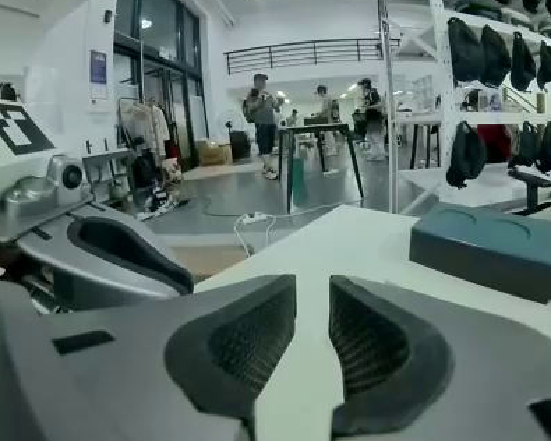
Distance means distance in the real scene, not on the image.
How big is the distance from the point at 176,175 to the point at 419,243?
4.08 meters

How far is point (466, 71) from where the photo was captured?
450 mm

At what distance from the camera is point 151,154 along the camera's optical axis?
3313 mm

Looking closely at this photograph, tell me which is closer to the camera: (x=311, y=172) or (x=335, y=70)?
(x=311, y=172)

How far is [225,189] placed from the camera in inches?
116.32

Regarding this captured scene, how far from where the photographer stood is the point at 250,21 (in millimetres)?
4468

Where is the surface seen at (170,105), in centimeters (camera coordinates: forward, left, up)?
(418.6, 246.3, 246.0)

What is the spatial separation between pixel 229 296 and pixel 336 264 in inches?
13.70

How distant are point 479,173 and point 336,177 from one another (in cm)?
223.8

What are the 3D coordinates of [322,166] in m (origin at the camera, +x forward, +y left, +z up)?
(2.906, -0.675, 0.764)

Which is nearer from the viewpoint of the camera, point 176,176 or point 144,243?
point 144,243

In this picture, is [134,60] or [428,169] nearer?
[428,169]

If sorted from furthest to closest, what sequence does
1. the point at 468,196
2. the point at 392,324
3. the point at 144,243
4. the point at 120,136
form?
the point at 120,136 > the point at 468,196 > the point at 144,243 > the point at 392,324

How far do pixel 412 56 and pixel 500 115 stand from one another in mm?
737

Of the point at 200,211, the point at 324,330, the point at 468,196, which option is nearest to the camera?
the point at 324,330

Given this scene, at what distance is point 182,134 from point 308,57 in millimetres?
4009

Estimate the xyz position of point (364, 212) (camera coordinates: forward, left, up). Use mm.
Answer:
(578, -256, 16)

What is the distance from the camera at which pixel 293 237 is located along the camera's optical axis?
0.52m

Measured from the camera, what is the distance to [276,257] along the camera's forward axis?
1.497 ft

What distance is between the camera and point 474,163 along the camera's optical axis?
55.8 centimetres

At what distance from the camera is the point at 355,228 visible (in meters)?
0.51

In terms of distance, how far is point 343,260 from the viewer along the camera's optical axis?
40.4 cm

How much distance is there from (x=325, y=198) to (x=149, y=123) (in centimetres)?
302.5
